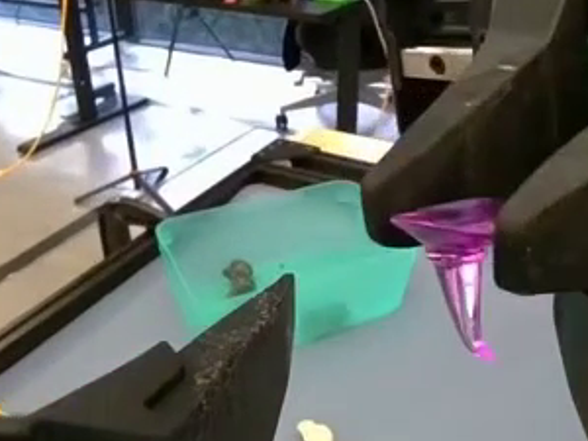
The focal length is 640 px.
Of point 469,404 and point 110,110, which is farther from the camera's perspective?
point 110,110

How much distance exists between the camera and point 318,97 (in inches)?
124.83

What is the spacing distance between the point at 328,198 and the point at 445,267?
498 millimetres

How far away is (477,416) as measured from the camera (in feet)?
1.404

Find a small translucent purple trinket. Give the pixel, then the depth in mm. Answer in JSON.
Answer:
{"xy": [461, 259], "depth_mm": 92}

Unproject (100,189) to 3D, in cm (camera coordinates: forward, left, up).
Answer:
(260.0, 76.1, 12.8)

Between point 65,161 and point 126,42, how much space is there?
1.628 meters

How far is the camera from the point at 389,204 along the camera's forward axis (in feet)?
0.337

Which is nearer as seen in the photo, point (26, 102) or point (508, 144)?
point (508, 144)

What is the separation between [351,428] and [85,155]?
266.2 centimetres

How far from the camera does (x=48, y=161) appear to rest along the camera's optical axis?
9.301ft

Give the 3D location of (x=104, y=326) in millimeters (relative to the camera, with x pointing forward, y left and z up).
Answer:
(526, 149, -83)

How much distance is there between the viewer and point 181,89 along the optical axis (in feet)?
12.181

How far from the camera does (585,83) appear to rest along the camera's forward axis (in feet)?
0.450

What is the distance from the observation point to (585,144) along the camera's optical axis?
3.47 inches

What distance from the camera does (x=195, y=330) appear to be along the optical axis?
480 mm

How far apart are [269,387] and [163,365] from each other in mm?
23

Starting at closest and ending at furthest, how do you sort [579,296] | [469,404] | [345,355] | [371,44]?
[579,296] → [469,404] → [345,355] → [371,44]
